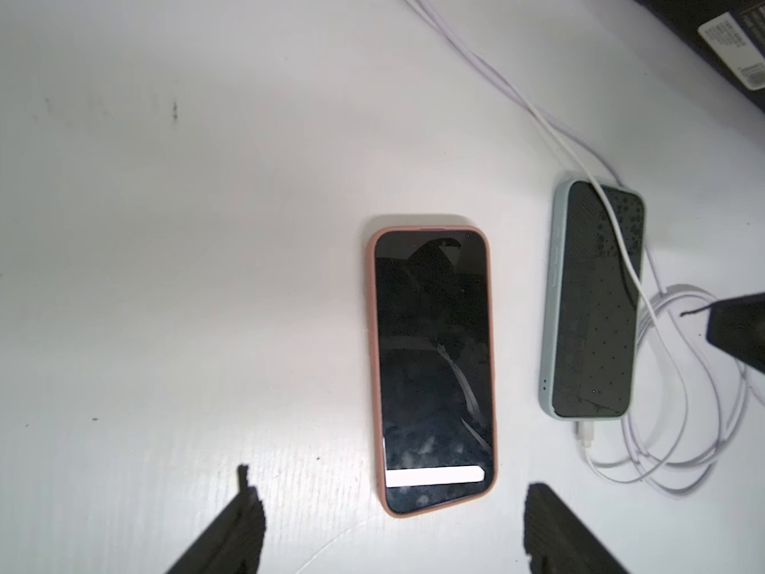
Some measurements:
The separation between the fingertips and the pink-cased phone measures 121 millimetres.
